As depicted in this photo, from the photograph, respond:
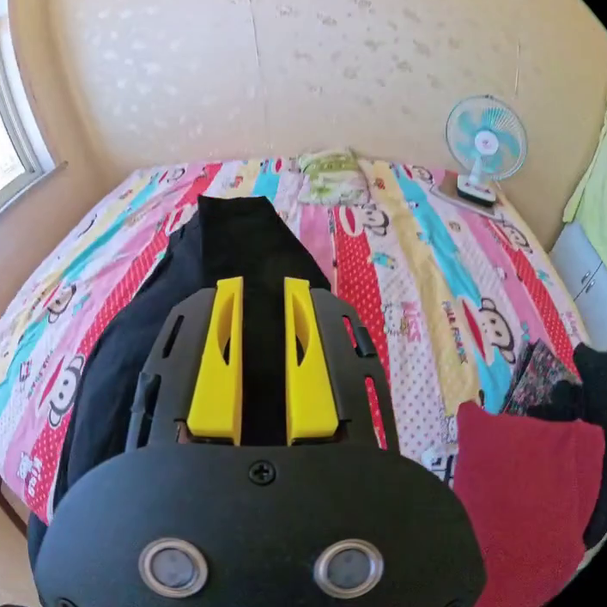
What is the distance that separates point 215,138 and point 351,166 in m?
0.790

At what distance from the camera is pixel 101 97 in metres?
0.771

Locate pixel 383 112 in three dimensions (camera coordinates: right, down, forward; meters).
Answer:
(0.440, -0.915, 0.941)

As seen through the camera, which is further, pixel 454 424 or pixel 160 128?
pixel 160 128

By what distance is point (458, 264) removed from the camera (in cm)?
68.3

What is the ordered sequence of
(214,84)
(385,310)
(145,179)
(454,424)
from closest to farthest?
(454,424) < (385,310) < (214,84) < (145,179)

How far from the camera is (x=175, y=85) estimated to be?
81.9 cm

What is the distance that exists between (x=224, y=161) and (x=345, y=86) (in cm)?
77.0

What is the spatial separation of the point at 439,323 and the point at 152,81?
5.567 feet

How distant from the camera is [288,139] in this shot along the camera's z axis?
110.1 centimetres

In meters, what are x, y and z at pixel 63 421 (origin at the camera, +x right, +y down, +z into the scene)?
(-0.548, 0.303, 0.338)

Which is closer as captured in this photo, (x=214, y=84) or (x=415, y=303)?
(x=415, y=303)

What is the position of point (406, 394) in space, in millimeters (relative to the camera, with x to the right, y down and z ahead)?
(212, 182, 453)

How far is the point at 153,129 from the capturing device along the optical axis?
100.9 centimetres

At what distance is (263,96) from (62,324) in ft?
4.350

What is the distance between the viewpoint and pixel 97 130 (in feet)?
3.089

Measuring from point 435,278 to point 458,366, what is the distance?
0.867ft

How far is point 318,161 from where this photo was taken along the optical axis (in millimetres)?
998

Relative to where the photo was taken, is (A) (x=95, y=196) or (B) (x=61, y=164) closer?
(B) (x=61, y=164)

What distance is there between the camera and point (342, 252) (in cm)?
71.3

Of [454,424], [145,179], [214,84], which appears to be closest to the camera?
[454,424]

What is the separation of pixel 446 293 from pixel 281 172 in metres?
0.908

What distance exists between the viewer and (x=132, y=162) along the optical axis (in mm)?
1170
